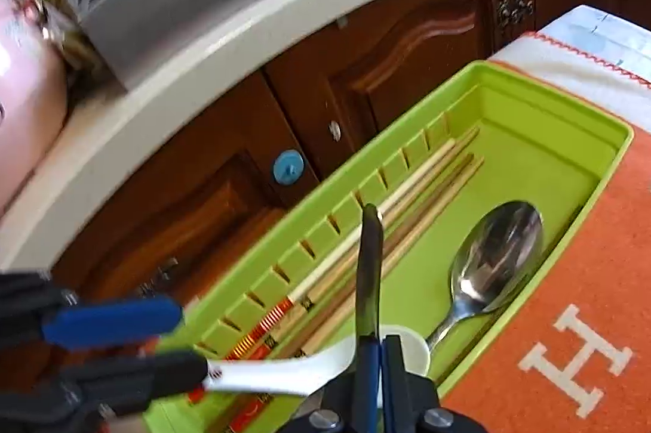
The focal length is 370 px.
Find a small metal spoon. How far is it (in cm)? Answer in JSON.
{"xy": [499, 255], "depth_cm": 16.8}
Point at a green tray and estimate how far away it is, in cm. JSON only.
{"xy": [552, 150], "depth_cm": 21.8}
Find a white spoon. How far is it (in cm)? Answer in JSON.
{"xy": [303, 376], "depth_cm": 16.9}
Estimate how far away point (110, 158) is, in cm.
21.4
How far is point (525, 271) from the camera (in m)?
0.166
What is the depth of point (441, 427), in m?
0.077
